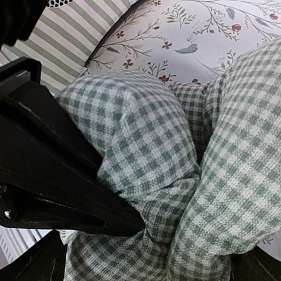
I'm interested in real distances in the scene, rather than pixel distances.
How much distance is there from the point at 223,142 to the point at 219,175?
0.013 meters

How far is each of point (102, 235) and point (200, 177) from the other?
0.170 feet

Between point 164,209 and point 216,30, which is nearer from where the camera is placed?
point 164,209

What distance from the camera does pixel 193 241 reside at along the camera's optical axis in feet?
0.218

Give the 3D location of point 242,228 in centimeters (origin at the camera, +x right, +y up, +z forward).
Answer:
(3.5, -3.0, 5.8)

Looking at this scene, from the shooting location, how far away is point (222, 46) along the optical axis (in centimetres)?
19.1

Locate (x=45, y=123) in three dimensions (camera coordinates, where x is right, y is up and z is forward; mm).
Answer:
(-37, 7, 73)

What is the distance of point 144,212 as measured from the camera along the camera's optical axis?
77 millimetres

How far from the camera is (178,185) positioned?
3.07 inches

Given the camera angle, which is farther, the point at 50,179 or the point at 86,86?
the point at 86,86

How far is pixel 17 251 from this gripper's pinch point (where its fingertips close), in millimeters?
300

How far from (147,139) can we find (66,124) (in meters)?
0.035

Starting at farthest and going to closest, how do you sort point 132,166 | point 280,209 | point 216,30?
point 216,30 → point 132,166 → point 280,209

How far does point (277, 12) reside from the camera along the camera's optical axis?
0.167m

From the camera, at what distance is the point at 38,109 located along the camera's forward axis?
0.242ft

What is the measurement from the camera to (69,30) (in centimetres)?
21.4

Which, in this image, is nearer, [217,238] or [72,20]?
[217,238]

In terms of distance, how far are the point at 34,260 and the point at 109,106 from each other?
7.2cm

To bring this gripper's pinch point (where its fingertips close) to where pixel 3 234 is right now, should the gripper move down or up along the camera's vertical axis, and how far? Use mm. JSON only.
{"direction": "down", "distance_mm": 125}

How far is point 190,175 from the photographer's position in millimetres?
82

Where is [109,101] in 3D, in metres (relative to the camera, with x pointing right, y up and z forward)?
(-0.012, 0.015, 0.077)

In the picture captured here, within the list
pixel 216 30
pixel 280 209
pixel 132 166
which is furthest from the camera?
pixel 216 30

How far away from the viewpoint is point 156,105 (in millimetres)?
81

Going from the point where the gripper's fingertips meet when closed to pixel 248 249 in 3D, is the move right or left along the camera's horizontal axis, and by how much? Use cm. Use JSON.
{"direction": "right", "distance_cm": 4.3}

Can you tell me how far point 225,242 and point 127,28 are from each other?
28.6 cm

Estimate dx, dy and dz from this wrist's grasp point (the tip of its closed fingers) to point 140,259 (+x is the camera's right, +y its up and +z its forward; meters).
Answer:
(-0.001, -0.001, -0.016)

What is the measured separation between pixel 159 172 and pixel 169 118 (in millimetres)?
24
